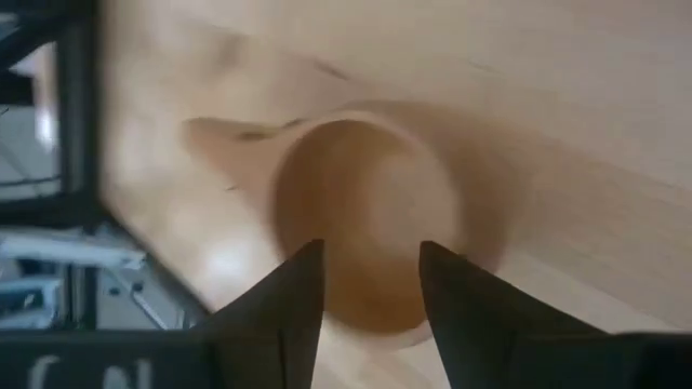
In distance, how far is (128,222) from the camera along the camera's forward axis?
0.380m

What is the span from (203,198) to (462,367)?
10.04 inches

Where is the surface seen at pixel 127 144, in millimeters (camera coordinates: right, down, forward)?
(-220, -51, 350)

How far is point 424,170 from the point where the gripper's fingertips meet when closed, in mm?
72

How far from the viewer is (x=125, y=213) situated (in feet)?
1.245

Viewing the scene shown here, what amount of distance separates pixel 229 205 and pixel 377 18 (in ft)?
0.568

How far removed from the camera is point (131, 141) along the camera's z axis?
0.344 meters

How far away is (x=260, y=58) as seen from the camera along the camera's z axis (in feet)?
0.742

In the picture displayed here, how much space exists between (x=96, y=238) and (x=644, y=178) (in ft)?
1.557

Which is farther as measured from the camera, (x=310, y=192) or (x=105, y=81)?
(x=105, y=81)

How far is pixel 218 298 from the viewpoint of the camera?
30.5 cm

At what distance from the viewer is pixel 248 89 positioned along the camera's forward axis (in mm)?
237

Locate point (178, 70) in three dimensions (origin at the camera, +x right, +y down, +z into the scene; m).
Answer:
(-0.134, -0.099, 0.279)

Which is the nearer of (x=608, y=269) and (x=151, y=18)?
(x=608, y=269)

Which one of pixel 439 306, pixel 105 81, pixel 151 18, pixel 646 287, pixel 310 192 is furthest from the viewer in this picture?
pixel 105 81

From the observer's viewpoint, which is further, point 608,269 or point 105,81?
point 105,81

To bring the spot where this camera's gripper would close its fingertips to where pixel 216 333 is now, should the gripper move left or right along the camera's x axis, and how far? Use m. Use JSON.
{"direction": "left", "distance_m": 0.023}

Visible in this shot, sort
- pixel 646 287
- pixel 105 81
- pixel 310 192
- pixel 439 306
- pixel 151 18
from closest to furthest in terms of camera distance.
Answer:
pixel 439 306 < pixel 646 287 < pixel 310 192 < pixel 151 18 < pixel 105 81

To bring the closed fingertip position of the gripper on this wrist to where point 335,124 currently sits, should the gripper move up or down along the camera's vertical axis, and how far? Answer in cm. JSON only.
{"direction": "up", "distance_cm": 5.0}

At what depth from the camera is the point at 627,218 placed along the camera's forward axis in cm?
13.1

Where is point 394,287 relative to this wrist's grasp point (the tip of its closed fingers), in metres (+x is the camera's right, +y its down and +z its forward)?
(0.013, 0.027, 0.063)

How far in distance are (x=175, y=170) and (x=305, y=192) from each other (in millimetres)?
184

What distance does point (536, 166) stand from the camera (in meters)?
0.145

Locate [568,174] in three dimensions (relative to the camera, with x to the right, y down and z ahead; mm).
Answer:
(89, -8, 139)

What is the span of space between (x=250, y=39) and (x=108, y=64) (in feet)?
0.687

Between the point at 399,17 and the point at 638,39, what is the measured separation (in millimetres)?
95

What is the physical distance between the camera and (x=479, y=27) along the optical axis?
0.149 m
